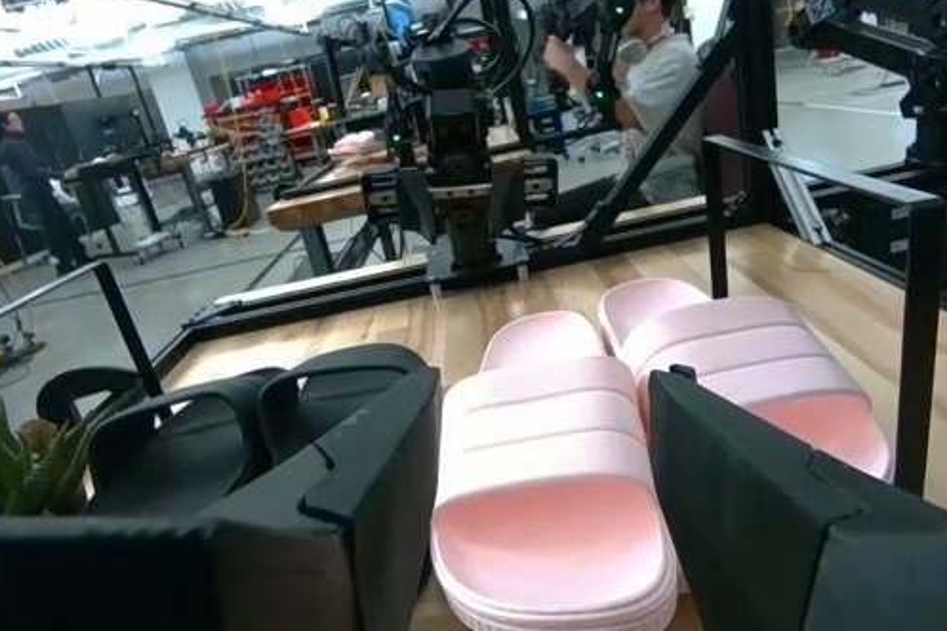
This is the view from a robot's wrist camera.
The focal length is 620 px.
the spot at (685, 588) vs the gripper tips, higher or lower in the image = lower
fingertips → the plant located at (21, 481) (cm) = 36.7
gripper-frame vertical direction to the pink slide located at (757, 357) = down
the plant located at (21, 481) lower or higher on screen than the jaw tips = lower
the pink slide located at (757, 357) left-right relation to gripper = right
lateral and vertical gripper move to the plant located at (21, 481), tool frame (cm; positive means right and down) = (-27.5, 15.8)
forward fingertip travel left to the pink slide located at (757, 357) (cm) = 16.2
